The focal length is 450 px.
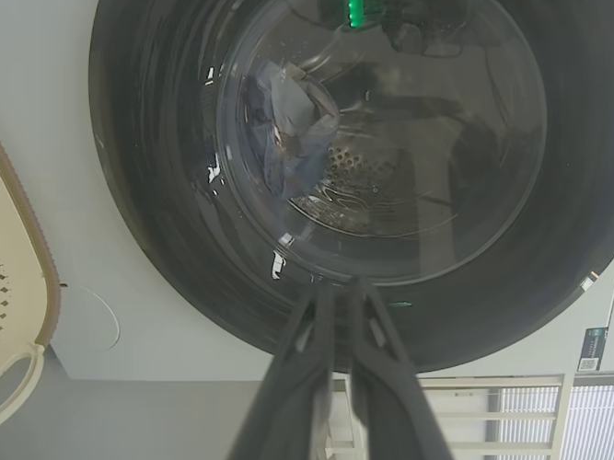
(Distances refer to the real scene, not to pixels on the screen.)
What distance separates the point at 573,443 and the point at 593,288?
131.4 cm

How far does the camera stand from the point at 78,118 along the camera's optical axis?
41.1cm

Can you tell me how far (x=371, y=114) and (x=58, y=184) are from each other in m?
0.306

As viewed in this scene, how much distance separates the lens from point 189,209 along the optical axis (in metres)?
0.398

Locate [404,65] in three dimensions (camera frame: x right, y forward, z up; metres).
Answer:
(0.086, 0.381, 0.145)

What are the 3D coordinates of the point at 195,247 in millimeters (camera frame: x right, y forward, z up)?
(-97, 407, -15)

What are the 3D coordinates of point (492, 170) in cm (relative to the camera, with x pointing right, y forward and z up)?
(16.4, 38.0, 5.2)

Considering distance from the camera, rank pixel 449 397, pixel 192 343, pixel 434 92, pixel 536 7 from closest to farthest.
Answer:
pixel 536 7 → pixel 434 92 → pixel 192 343 → pixel 449 397

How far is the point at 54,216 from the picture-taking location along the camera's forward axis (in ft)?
1.532

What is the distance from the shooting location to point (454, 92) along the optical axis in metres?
0.375

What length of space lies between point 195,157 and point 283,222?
0.375 feet

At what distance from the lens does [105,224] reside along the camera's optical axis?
463mm

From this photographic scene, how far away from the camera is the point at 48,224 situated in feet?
1.551

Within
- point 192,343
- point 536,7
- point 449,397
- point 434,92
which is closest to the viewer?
point 536,7

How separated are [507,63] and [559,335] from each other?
0.951ft

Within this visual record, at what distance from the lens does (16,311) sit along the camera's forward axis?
16.77 inches

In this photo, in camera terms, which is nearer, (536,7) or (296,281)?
(536,7)

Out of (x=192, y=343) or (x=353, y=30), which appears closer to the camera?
(x=353, y=30)

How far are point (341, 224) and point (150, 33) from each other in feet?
0.808

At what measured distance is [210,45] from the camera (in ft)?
1.162

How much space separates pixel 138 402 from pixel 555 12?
79.2cm

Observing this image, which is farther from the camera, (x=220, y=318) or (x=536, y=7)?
(x=220, y=318)

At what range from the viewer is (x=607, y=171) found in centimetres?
33.1
